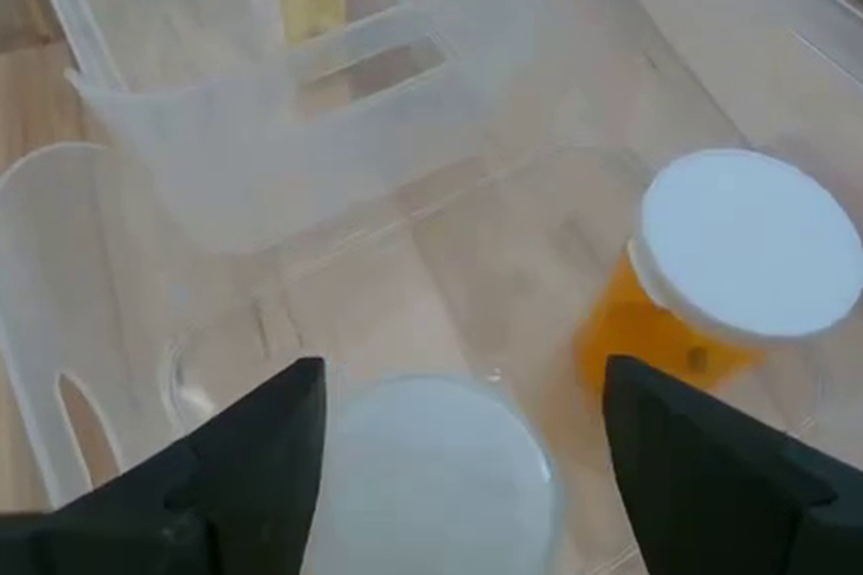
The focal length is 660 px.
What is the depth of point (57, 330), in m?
0.205
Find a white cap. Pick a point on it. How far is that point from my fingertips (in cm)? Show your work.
Where the fingertips would meet: pixel (446, 376), depth ≈ 10.9 cm
White cap: pixel (749, 262), depth ≈ 13.5 cm
Ahead = object depth - fingertip depth = 13.5 - 10.9 = 2.6 cm
Right of the fingertips ≈ 6.6 cm
Down from the fingertips ≈ -1.9 cm
Total distance = sqrt(ahead^2 + right^2 + down^2) = sqrt(2.6^2 + 6.6^2 + (-1.9)^2) = 7.3 cm
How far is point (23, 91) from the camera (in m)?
0.258
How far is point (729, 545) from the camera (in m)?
0.066
